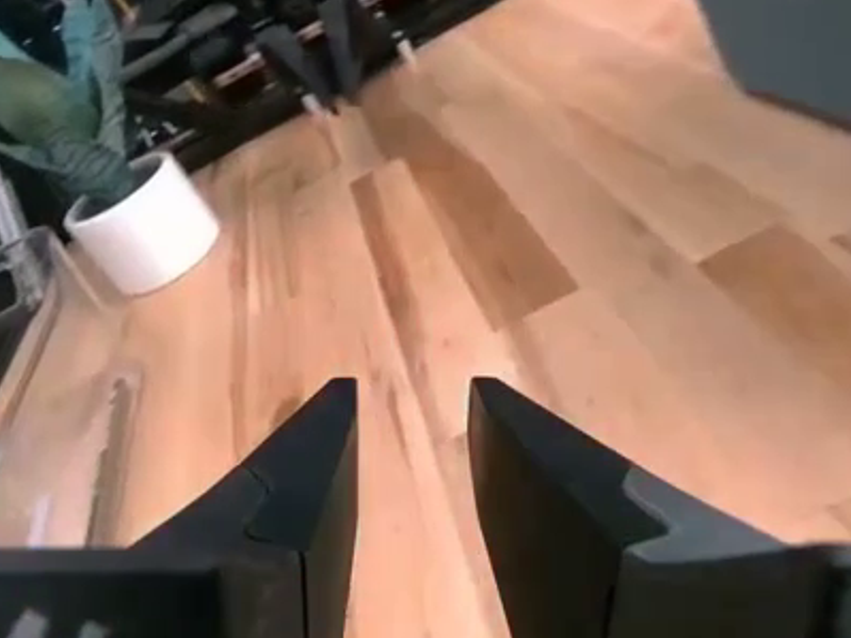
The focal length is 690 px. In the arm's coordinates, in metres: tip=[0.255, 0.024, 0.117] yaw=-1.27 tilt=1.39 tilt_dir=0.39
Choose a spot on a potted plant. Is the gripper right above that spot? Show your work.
Potted plant: pixel (141, 220)
Spot straight below the gripper: below the image
Gap right in the image ~ -0.224 m
Gap up in the image ~ 0.382 m
Image right, in the arm's axes = (cos(yaw), sin(yaw)) = (cos(-1.27), sin(-1.27)) = (0.296, -0.955)
Image up, in the arm's axes = (-sin(yaw), cos(yaw)) = (0.955, 0.296)
Move = gap right * image right + gap up * image up = -0.224 * (0.296, -0.955) + 0.382 * (0.955, 0.296) = (0.299, 0.327) m
Target = tip + move = (0.255, 0.024) + (0.299, 0.327) = (0.554, 0.351) m
Length of the move = sqrt(0.299**2 + 0.327**2) = 0.443 m
Lined up (within 0.02 m)? 0.443 >= 0.02, so no
